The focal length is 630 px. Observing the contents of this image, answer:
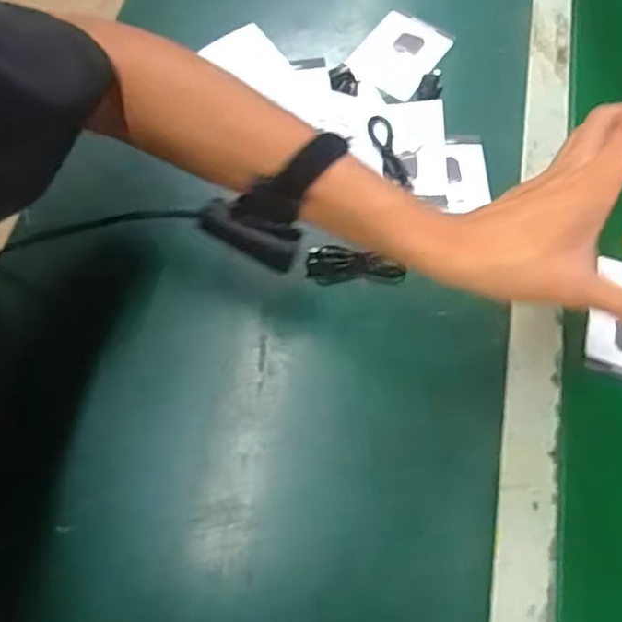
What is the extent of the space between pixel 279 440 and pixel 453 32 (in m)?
0.415

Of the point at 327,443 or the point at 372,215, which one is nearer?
the point at 372,215

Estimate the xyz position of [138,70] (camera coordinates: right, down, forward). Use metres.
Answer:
(-0.099, -0.140, 0.361)

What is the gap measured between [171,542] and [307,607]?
95 mm

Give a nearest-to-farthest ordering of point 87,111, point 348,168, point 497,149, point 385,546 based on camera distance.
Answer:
point 87,111 < point 348,168 < point 385,546 < point 497,149

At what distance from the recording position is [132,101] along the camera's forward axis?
1.216ft

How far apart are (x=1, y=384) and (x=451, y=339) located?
0.401m

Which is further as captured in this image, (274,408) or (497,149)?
(497,149)

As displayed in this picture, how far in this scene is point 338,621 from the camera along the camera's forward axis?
0.406m

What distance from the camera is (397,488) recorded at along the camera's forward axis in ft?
1.413

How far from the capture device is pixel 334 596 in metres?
0.411

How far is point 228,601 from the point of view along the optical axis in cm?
40.7

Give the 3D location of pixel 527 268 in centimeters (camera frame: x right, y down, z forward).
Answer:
(12.5, -2.5, 35.2)

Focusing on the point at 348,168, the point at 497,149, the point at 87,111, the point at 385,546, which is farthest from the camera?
the point at 497,149

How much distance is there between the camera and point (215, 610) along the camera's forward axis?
0.405 metres

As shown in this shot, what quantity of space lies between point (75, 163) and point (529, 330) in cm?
39.2

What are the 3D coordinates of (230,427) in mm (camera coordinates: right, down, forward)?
(-54, 79, 444)

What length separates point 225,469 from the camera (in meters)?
0.433

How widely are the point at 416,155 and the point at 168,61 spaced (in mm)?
235

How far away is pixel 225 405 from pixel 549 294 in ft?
0.758

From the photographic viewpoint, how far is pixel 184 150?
1.259 ft

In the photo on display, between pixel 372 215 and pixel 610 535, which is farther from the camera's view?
pixel 610 535

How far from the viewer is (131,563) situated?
0.412 metres
